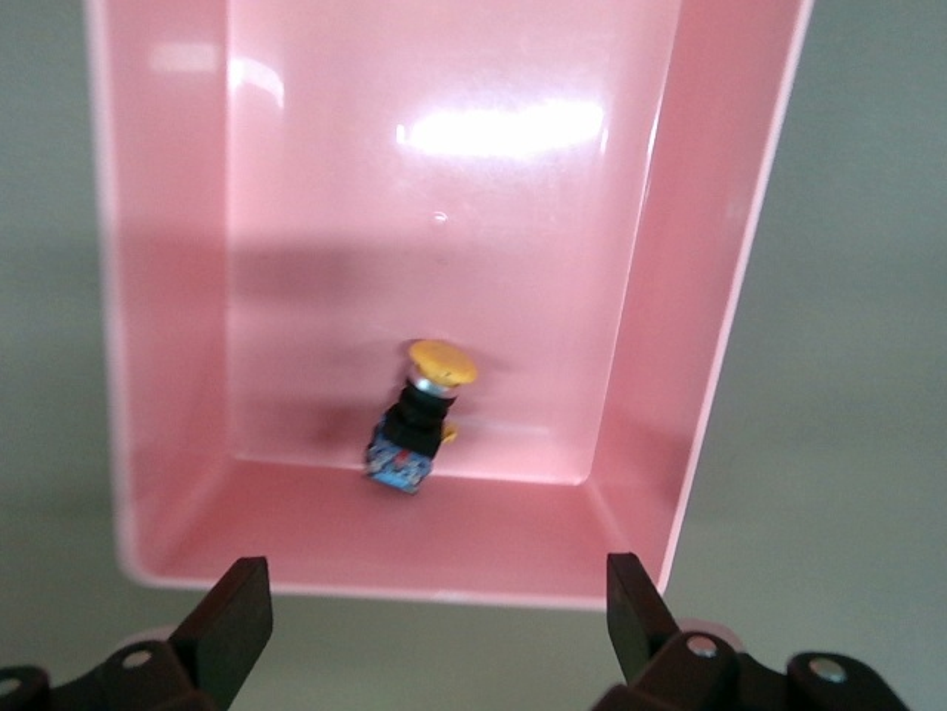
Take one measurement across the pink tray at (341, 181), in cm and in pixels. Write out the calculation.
True span ≈ 24.6 cm
Edges: (107, 303), (734, 303)
Apparent span = 734 - 107 = 627 px
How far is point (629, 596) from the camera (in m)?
0.126
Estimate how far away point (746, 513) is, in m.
0.374
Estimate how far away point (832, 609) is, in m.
0.403
